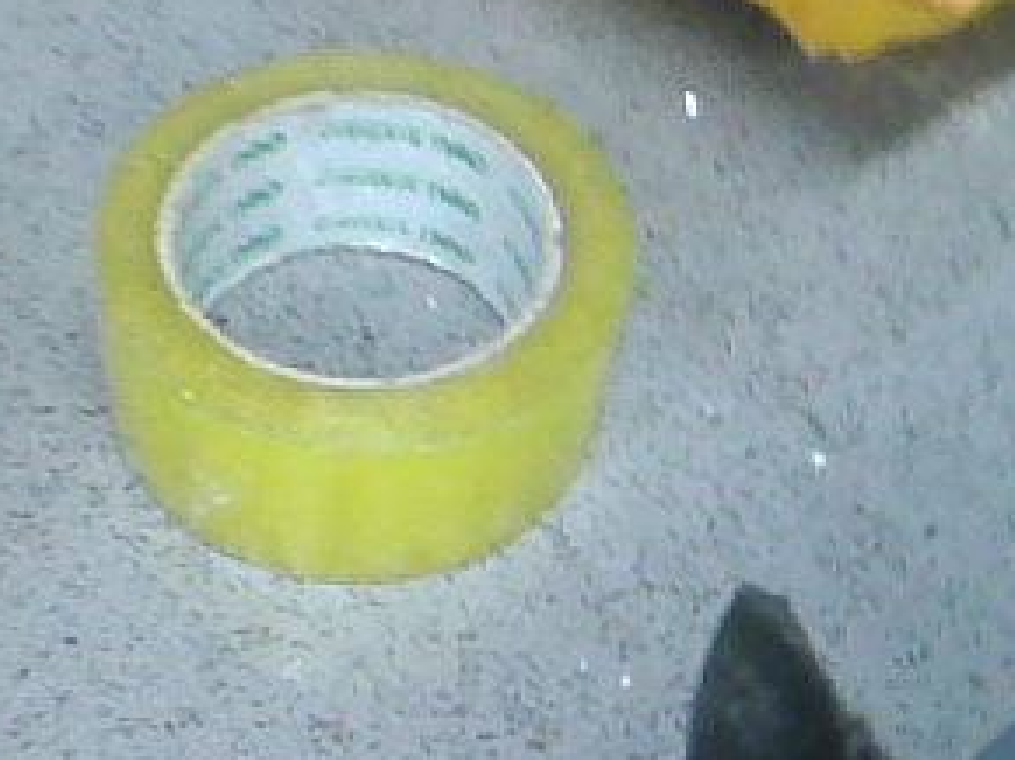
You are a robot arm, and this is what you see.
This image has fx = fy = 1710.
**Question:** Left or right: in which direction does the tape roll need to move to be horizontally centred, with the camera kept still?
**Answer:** Right.

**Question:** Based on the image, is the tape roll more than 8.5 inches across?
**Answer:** Nope.

